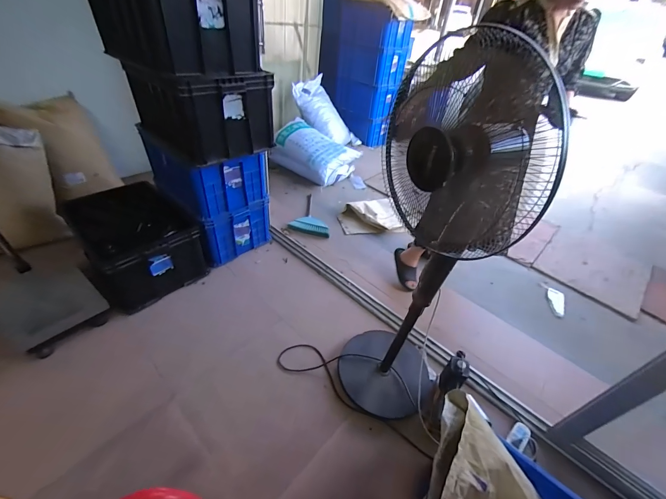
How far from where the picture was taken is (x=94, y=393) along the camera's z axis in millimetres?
955

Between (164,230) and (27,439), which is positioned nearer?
(27,439)

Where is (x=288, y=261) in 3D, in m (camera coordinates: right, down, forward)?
(-0.256, 0.066, 1.637)

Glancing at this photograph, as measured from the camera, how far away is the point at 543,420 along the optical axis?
3.433ft

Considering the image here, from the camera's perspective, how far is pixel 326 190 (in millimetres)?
2141

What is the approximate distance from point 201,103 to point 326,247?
1007 millimetres

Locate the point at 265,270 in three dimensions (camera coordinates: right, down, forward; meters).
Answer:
(-0.374, 0.114, 1.590)

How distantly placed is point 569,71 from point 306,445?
1615 millimetres

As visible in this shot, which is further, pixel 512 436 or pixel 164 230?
pixel 164 230

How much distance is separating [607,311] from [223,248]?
201.6cm

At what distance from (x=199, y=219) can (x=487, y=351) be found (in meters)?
1.43

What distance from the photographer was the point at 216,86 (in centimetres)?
99.2

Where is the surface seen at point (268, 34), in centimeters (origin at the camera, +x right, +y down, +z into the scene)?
(-45.8, -150.8, 201.9)

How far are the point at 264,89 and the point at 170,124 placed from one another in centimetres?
37.4

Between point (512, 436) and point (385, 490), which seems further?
point (512, 436)

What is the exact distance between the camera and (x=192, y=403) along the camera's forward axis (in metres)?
1.11

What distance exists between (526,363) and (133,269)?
1.67m

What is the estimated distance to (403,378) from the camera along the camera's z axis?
1112 mm

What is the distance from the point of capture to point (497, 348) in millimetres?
1301

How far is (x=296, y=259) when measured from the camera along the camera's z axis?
1667 millimetres

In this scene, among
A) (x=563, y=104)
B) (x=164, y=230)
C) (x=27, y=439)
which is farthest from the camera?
(x=164, y=230)

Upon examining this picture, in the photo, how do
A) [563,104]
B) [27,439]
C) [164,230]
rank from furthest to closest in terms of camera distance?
[164,230] → [27,439] → [563,104]

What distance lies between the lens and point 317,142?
7.117 ft
